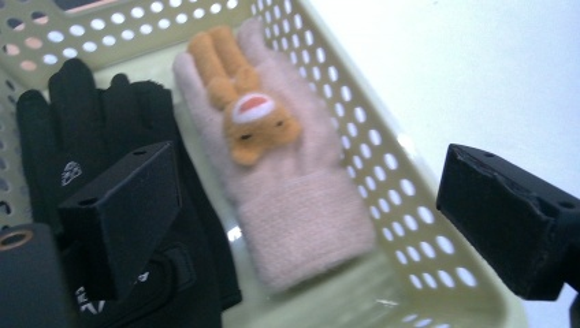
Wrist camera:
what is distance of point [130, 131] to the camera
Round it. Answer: It's 20 centimeters away.
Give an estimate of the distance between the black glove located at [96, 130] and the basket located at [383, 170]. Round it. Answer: Estimated: 19 centimeters.
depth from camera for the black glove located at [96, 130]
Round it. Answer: Roughly 20 centimeters.
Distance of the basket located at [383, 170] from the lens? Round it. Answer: Close to 16 centimeters.
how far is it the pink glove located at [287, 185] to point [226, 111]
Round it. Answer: ~6 centimeters
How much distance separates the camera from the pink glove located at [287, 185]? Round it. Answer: Roughly 17 centimeters from the viewpoint.
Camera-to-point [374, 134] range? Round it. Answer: That's 16 centimeters.
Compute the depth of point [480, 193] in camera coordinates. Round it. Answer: I'd estimate 8 centimeters.
